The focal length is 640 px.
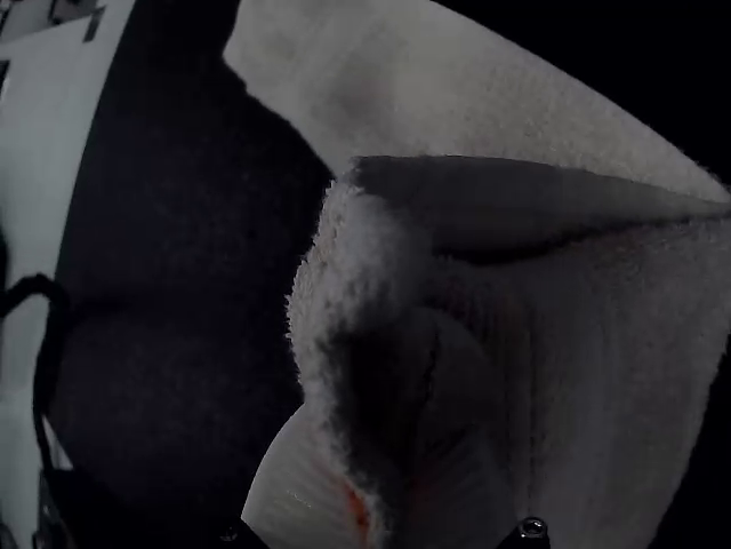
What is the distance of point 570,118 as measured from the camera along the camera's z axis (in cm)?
20.3

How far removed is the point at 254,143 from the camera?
342 mm

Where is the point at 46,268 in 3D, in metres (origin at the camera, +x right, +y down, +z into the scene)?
(-0.363, -0.020, 0.612)

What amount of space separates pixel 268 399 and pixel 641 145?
0.215m

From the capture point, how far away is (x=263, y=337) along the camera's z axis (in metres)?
0.318

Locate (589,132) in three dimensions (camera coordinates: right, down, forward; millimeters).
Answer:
(73, -52, 197)

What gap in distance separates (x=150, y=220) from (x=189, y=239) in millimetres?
61

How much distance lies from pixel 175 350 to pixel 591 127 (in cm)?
28.3

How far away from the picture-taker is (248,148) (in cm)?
34.5

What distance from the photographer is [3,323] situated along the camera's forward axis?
29.57 inches

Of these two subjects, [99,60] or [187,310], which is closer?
[187,310]

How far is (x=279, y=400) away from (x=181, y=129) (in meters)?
0.207

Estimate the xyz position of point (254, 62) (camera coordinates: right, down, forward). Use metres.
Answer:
(-0.063, -0.117, 0.308)

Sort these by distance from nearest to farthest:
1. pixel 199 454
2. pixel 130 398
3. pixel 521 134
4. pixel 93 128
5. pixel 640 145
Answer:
1. pixel 640 145
2. pixel 521 134
3. pixel 199 454
4. pixel 130 398
5. pixel 93 128

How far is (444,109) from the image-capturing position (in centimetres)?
24.2

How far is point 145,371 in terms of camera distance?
403 mm

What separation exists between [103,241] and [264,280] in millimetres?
226

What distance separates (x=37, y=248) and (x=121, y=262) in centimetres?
29.4

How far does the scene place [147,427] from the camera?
0.395m

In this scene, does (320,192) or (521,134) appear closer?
(521,134)

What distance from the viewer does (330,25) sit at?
26.9 cm

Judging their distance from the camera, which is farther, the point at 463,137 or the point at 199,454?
the point at 199,454

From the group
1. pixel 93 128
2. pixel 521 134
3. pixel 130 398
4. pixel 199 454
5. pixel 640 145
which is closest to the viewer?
pixel 640 145
